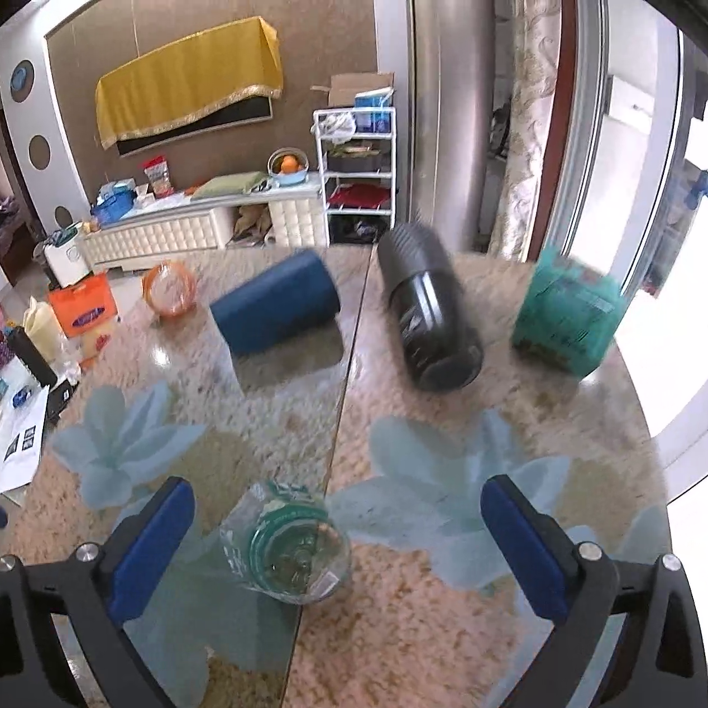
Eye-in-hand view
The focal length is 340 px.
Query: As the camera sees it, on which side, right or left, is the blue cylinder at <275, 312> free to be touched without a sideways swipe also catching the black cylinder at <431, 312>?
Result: left
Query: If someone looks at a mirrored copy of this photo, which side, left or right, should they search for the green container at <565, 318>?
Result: left
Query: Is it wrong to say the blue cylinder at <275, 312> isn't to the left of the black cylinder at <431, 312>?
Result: yes
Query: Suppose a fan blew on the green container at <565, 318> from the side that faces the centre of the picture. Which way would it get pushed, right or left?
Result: right
